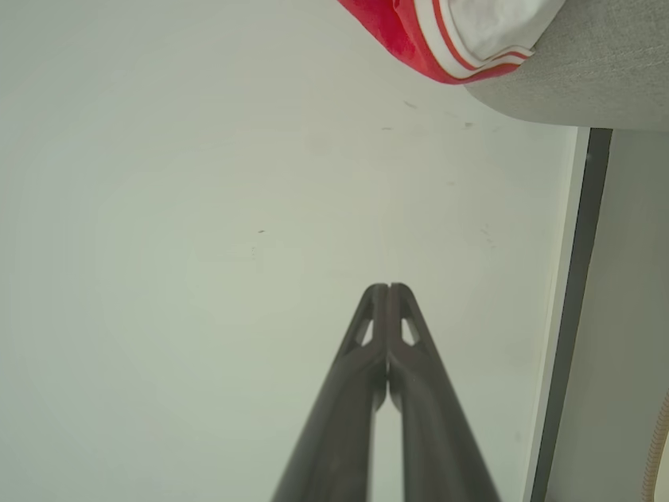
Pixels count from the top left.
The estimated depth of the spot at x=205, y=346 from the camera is 75 centimetres.
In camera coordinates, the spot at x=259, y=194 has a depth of 65 centimetres.
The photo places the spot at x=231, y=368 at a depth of 77 centimetres.
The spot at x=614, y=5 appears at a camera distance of 17 centimetres.
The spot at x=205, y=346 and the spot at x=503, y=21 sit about 70 centimetres from each other.
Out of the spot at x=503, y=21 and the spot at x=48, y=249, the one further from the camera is the spot at x=48, y=249.
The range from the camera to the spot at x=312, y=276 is 70 centimetres.
